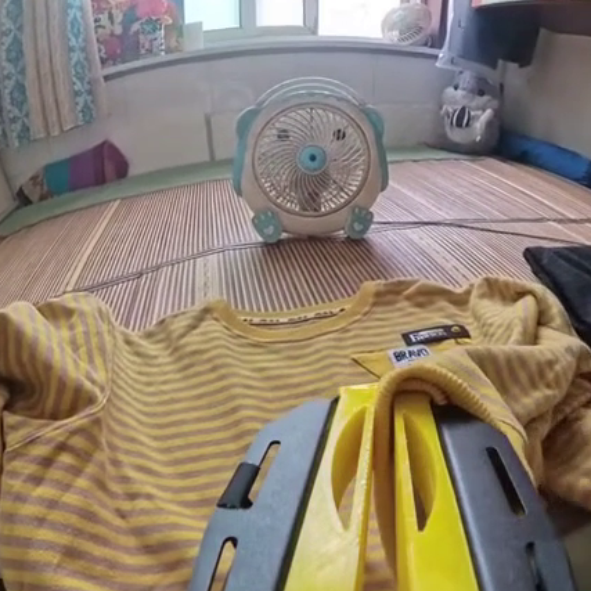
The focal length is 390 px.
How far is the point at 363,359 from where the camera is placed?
567mm

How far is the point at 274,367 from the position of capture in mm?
574

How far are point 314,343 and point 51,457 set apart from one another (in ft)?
1.318

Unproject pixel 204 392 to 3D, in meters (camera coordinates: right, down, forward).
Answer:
(-0.132, 0.130, 0.542)

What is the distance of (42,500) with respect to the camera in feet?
0.951

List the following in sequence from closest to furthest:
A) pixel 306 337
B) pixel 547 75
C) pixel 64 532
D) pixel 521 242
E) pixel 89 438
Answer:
1. pixel 64 532
2. pixel 89 438
3. pixel 306 337
4. pixel 521 242
5. pixel 547 75

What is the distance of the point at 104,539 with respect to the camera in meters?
0.292

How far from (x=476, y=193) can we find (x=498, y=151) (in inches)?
33.26

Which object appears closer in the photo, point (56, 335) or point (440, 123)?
point (56, 335)

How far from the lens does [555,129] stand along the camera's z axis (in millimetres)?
1763

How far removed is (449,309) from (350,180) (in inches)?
16.85

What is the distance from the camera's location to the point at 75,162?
1.846 meters

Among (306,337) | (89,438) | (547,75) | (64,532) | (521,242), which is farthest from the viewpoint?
(547,75)

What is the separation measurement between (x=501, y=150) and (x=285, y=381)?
77.65 inches

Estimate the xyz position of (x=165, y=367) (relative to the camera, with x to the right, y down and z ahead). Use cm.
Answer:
(-20.5, 10.2, 59.7)

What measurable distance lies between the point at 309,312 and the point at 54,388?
42.5cm

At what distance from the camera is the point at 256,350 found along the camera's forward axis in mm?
612

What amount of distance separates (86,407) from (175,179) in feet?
5.115

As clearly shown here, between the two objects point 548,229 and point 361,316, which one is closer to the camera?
point 361,316

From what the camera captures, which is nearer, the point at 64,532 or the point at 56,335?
the point at 64,532

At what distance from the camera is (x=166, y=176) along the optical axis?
6.026 feet

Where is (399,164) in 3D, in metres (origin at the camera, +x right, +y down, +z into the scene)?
(0.431, -0.601, 1.697)

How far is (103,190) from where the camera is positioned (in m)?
1.822
